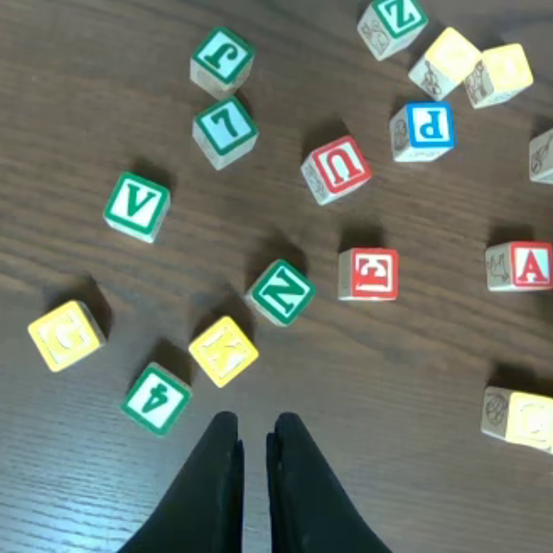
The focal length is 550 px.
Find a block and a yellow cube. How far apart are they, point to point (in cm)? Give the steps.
Block: pixel (391, 22), depth: about 35.7 cm
Yellow cube: pixel (223, 351), depth: about 31.5 cm
Difference across the image: about 23.3 cm
Depth difference = 35.7 - 31.5 = 4.2 cm
Total distance = sqrt(difference across the image^2 + depth difference^2) = sqrt(23.3^2 + 4.2^2) = 23.7 cm
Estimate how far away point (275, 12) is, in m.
0.381
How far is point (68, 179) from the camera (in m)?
0.348
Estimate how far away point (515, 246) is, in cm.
34.6
